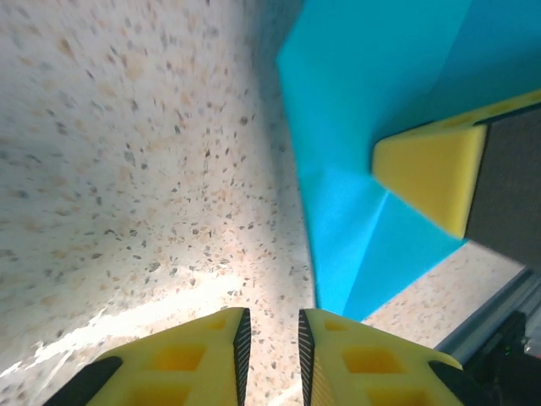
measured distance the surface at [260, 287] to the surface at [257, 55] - 11 cm.
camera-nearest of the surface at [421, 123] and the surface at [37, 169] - The surface at [37, 169].
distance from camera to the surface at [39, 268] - 10 cm.
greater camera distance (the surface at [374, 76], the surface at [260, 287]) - The surface at [260, 287].
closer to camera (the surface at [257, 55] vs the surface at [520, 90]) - The surface at [520, 90].
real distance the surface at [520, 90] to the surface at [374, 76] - 5 cm.
